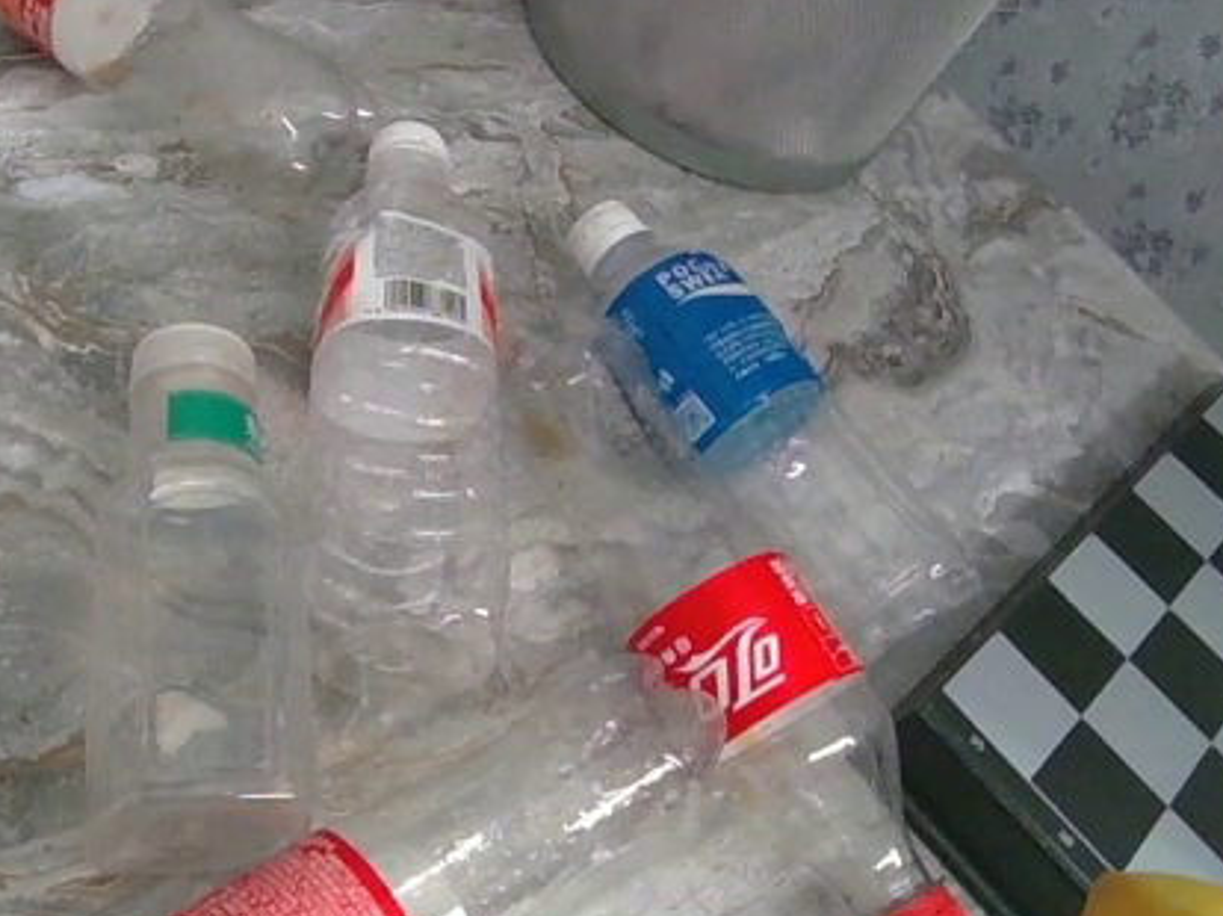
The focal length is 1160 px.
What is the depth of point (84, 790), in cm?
32.6
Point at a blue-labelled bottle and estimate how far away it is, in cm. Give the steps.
Pixel: (704, 359)
Edges: (699, 469), (816, 373)
Apparent size = sqrt((816 - 699)^2 + (469 - 373)^2) = 151 px
Physical size: about 5.6 cm
Depth = focal length * physical size / apparent size = 1160 * 5.6 / 151 = 43.0 cm
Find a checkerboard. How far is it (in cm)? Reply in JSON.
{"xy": [1183, 701], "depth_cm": 41.9}
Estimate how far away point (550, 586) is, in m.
0.412
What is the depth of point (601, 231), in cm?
46.1
